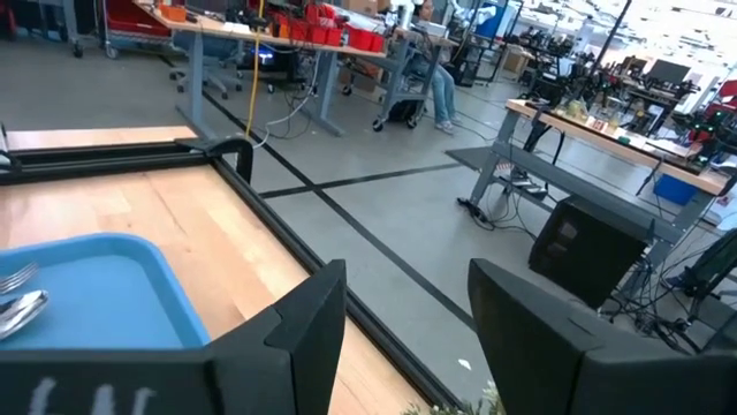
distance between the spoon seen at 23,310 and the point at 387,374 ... 37 cm
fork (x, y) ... 14,277
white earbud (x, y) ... Not found
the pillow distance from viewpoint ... Not visible
